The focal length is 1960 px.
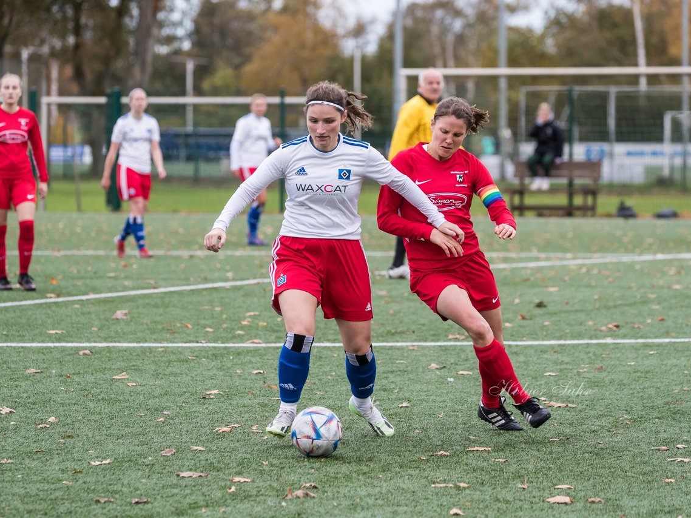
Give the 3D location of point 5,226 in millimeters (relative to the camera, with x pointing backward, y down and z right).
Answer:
(-19687, -326, -3407)

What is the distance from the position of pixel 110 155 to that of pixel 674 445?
675 inches

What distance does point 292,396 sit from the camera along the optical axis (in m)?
9.72

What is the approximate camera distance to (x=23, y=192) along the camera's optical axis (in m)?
18.8

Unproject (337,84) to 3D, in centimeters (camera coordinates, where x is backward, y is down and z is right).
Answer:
(-1048, -93, -4)

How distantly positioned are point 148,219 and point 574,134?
41.8ft

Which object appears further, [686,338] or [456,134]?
[686,338]

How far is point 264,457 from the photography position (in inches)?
362

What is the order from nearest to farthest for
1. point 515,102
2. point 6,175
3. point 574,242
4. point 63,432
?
point 63,432
point 6,175
point 574,242
point 515,102

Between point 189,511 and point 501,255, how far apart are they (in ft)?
64.8

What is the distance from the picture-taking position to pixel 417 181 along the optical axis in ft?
33.9

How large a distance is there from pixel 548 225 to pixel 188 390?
2617 centimetres

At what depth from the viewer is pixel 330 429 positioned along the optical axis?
9.24 m

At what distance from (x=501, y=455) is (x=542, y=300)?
9.92m

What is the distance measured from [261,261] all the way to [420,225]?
1552cm

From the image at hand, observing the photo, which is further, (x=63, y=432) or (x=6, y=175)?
(x=6, y=175)

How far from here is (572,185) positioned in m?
42.3

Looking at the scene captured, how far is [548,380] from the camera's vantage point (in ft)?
41.0

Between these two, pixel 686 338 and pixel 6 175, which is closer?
pixel 686 338

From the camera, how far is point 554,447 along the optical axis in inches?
377

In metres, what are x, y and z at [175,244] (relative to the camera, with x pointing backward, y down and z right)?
(-29.62, -0.22, -2.56)

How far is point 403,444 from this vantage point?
970 cm

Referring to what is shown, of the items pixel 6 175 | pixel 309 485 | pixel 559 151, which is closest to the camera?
pixel 309 485
